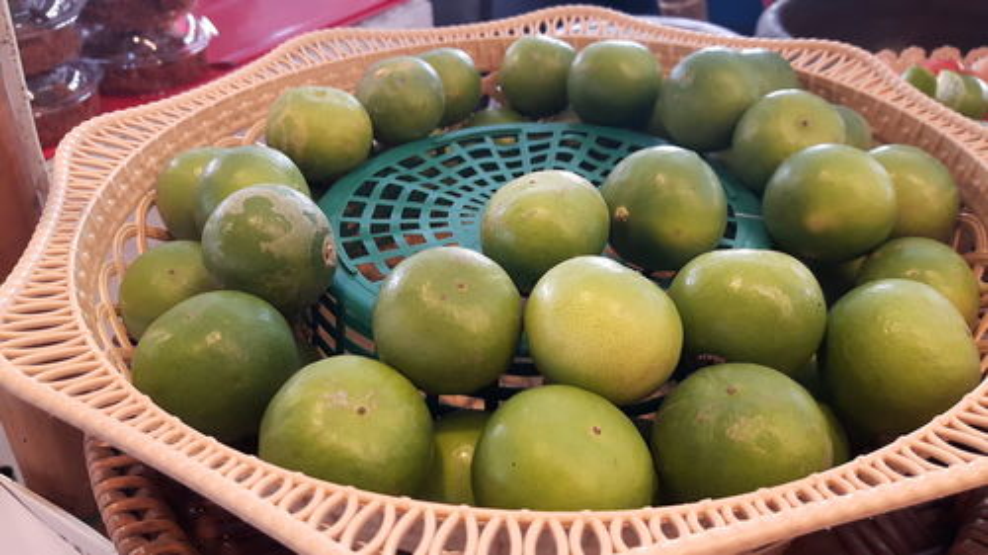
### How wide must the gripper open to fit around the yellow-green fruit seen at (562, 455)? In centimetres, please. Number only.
6.1

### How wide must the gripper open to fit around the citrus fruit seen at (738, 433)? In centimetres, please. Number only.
6.3

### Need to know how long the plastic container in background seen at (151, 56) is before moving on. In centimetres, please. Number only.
8.7

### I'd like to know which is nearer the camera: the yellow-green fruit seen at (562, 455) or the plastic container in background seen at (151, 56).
yellow-green fruit

